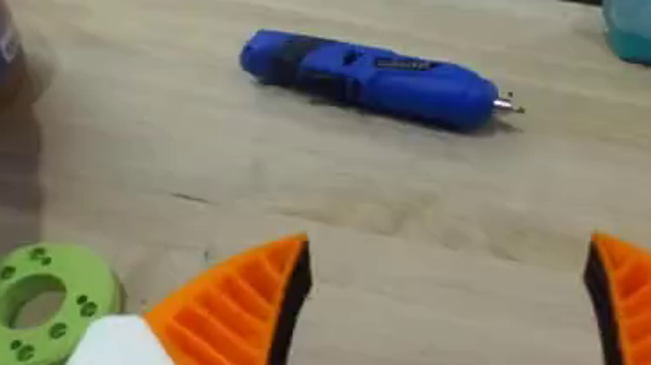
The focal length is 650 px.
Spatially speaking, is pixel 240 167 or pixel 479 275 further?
pixel 240 167

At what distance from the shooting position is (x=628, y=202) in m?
0.374

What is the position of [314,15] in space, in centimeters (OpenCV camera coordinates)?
(-0.6, -12.1, 48.5)

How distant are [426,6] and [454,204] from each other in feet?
0.586

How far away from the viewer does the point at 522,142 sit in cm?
40.7

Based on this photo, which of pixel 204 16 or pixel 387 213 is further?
pixel 204 16

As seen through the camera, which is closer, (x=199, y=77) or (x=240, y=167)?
(x=240, y=167)

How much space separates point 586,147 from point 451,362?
174mm

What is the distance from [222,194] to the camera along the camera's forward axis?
1.301 ft

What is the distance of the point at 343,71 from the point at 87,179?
0.164 meters

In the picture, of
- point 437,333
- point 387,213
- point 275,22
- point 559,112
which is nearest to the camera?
point 437,333

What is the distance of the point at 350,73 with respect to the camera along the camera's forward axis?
41.1cm

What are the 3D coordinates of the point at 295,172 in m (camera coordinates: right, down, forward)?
(-0.017, -0.006, 0.401)

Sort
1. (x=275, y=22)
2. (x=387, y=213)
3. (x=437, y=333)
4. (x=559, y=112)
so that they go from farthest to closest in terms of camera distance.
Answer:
(x=275, y=22) > (x=559, y=112) > (x=387, y=213) > (x=437, y=333)

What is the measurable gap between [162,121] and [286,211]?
0.106 m

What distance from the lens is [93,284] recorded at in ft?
1.116

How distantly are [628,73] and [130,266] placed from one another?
13.70 inches

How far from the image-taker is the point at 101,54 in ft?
1.536

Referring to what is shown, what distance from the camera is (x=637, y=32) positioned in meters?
0.432

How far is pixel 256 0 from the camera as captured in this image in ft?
1.625

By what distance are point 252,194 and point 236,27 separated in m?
0.145

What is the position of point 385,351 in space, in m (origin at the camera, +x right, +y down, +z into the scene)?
(0.031, 0.088, 0.330)

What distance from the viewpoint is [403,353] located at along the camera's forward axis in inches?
12.95
